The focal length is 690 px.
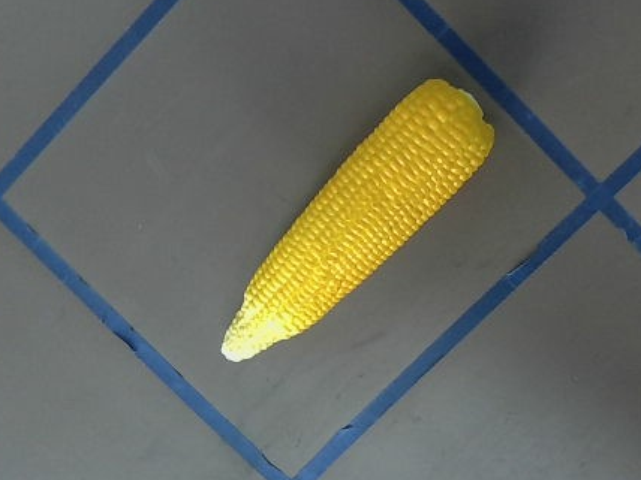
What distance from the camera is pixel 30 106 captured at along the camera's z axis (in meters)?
0.39

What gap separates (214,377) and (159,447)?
0.05 m

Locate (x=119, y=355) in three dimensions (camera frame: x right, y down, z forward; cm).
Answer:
(-11.4, 6.6, 40.2)

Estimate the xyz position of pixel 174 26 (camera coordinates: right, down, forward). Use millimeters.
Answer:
(-78, -114, 381)

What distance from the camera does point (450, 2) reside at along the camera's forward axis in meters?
0.36

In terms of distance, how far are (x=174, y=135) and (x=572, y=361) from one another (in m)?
0.25

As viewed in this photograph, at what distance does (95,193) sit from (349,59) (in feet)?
0.52

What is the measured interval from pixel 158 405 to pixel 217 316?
0.06 metres

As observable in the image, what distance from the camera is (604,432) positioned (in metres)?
0.37

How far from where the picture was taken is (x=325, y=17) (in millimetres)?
372

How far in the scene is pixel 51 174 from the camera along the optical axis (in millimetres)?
396

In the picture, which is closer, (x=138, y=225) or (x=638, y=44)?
(x=638, y=44)

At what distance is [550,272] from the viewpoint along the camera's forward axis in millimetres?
369

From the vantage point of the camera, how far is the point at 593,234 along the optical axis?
365 millimetres

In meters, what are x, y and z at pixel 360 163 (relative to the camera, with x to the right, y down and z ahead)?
(0.019, -0.037, 0.339)

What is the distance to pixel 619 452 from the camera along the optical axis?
1.224 ft

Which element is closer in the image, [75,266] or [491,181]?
[491,181]

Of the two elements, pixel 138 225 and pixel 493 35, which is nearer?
pixel 493 35

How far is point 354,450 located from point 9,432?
0.661 feet

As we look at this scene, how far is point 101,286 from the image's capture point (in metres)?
0.40

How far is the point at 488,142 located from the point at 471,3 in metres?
0.08
